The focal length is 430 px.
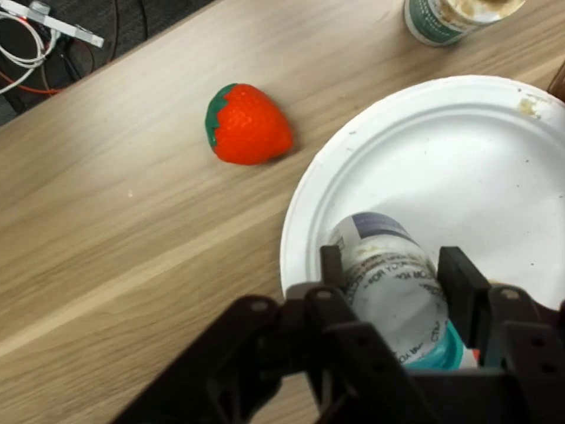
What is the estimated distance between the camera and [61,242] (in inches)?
11.76

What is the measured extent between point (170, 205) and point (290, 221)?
0.272 feet

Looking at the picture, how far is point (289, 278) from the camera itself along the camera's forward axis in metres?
0.27

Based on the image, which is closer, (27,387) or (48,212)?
(48,212)

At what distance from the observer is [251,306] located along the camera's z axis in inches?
4.62

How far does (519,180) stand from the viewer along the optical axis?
26.4cm

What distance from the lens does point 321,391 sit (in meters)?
0.11

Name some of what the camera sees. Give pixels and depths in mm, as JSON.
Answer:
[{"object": "red strawberry", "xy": [253, 126], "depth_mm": 232}, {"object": "white plate", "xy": [494, 188], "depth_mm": 267}]

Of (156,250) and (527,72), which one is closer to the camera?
(527,72)

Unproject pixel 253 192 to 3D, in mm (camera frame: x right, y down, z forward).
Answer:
(-19, -12, 282)

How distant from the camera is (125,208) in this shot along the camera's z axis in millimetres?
290

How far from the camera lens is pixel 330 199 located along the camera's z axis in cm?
26.4

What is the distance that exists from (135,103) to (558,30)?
0.850ft

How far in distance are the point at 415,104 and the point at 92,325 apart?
0.26 meters

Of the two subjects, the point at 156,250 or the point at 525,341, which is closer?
the point at 525,341

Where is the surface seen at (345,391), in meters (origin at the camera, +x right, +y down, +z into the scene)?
(0.013, 0.036, 0.087)

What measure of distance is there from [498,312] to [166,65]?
0.23 metres

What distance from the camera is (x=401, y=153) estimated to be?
265 mm
